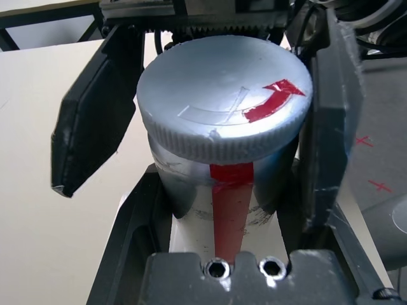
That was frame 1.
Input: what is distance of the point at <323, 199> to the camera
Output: Around 7.5 cm.
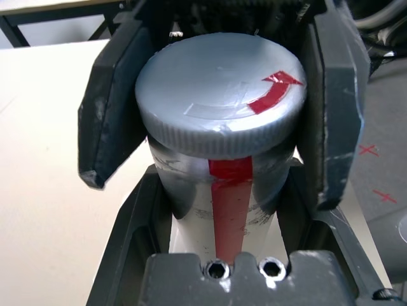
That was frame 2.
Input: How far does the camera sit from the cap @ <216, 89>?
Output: Around 7.3 cm.
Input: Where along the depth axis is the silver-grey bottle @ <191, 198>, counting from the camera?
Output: Around 8.6 cm.
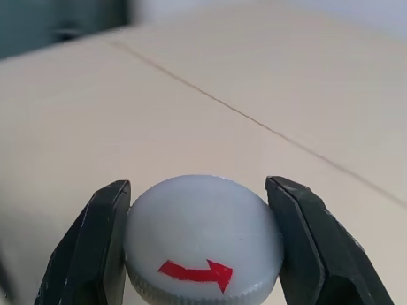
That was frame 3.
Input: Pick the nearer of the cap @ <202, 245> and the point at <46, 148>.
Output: The cap @ <202, 245>.
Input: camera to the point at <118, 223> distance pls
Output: Around 10.1 cm.
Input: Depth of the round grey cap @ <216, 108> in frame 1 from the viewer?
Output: Around 6.6 cm.
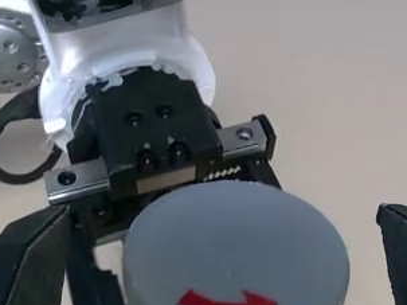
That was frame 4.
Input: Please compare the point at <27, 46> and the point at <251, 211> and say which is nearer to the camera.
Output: The point at <251, 211>.
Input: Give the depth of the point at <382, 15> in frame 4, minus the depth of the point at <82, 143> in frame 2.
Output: 63.1 cm.
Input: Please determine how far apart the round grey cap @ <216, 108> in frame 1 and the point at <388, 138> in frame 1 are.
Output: Around 131.0 cm.
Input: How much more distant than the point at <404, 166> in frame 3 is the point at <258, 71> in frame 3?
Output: Around 22.6 cm.
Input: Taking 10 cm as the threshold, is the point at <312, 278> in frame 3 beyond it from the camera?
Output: No.
